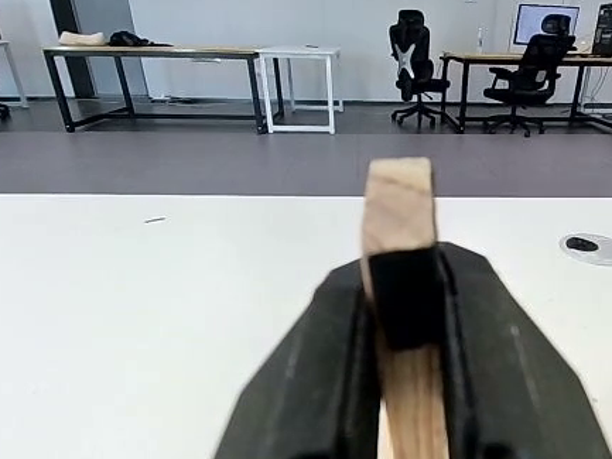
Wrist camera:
farther from camera: pixel (390, 215) or pixel (125, 391)? Answer in a sentence.

Pixel (125, 391) sits farther back.

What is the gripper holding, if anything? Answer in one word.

Stick

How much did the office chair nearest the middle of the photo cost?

Can't tell from the photo.

Does the camera see the spot at (399, 205) from a shorter distance than pixel (166, 441)? Write 1 for yes and 0 for no.

1

Is the distance from the camera to pixel (160, 321) smaller than the distance from the camera to pixel (602, 346)? Write 1 for yes and 0 for no.

0

Estimate the distance from the camera to pixel (44, 394). No need to be exact. Tell me briefly.

Roughly 24 cm from the viewpoint.

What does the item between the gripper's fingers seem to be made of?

It seems to be made of light-coloured wood, with a black band around it.

